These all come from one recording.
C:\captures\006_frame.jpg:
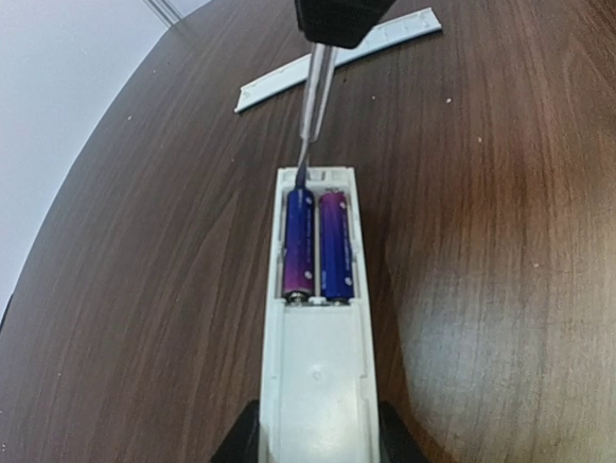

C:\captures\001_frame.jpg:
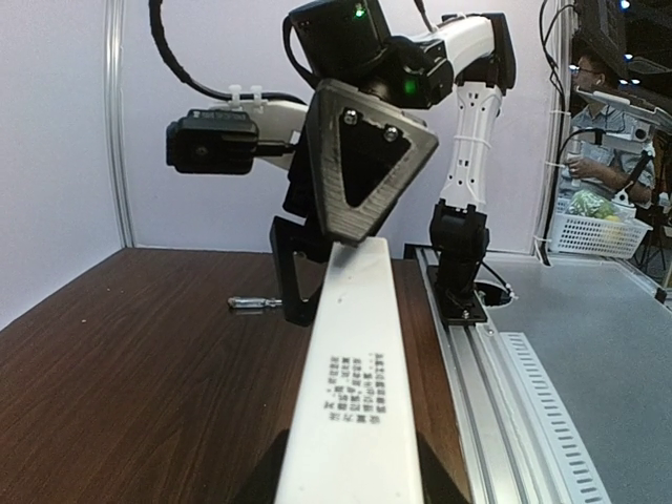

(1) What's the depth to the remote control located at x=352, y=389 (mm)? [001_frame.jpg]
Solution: Close to 87 millimeters.
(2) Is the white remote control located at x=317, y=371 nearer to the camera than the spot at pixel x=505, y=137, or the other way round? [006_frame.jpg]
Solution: The white remote control located at x=317, y=371.
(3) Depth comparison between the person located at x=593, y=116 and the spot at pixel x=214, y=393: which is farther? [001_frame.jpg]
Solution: The person located at x=593, y=116.
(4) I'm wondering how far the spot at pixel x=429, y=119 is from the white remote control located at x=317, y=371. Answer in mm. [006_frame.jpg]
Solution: They're about 121 millimeters apart.
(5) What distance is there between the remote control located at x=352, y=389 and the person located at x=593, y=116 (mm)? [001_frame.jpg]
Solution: I get 809 millimeters.
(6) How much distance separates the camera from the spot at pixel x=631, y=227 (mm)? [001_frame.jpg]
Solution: Depth: 697 millimeters.
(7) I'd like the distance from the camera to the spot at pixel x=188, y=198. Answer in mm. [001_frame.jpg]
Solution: About 776 millimeters from the camera.
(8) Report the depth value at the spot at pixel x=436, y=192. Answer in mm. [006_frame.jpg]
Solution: Roughly 132 millimeters.
